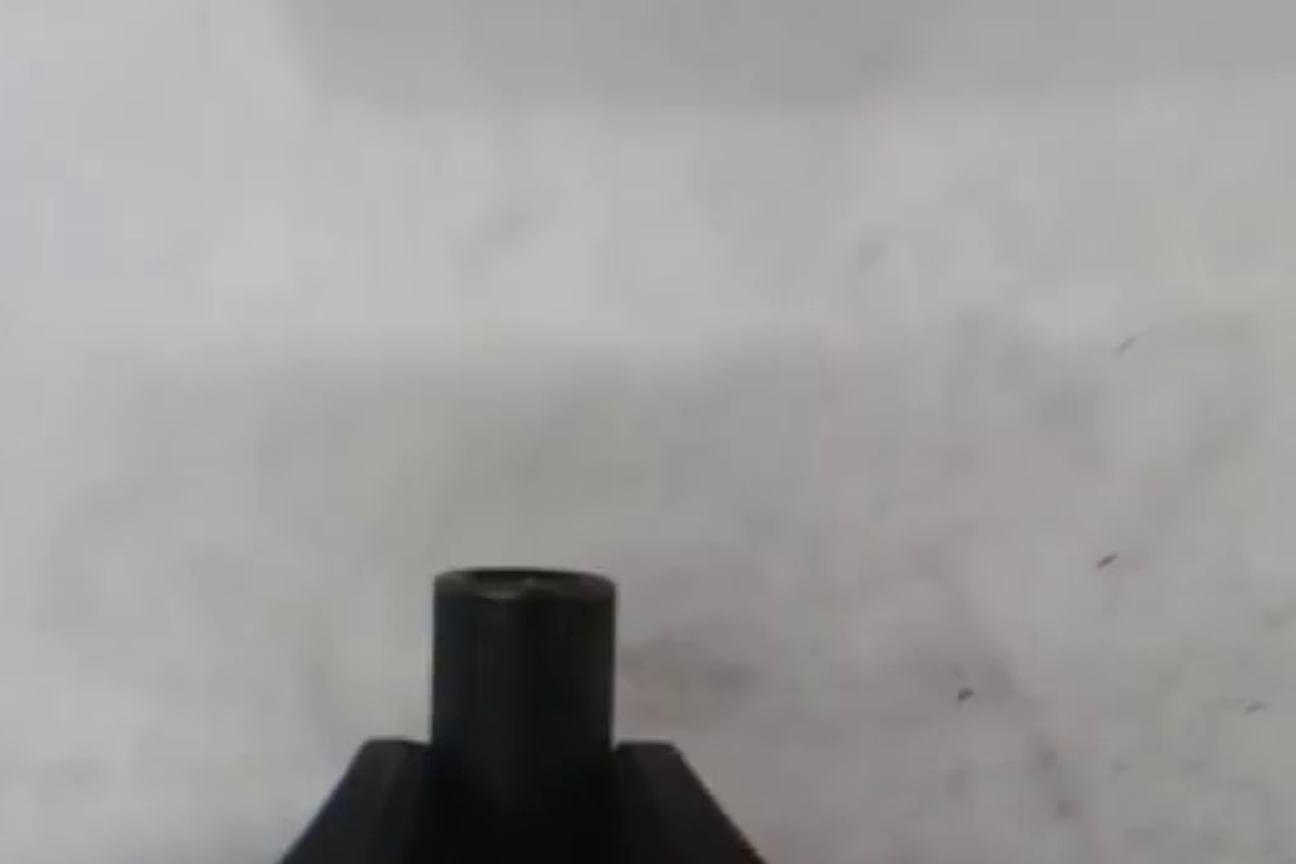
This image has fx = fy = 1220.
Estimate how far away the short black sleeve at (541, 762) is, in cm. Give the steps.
Real size ~ 1.6 cm
Edge pixels: (432, 759), (608, 764)
Size in pixels = sqrt((608 - 432)**2 + (764 - 759)**2) = 176 px
Depth = focal length * real size / size in pixels = 1220 * 1.6 / 176 = 11.1 cm
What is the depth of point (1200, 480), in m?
0.178
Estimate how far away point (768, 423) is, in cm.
16.7
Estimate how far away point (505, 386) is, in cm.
16.0
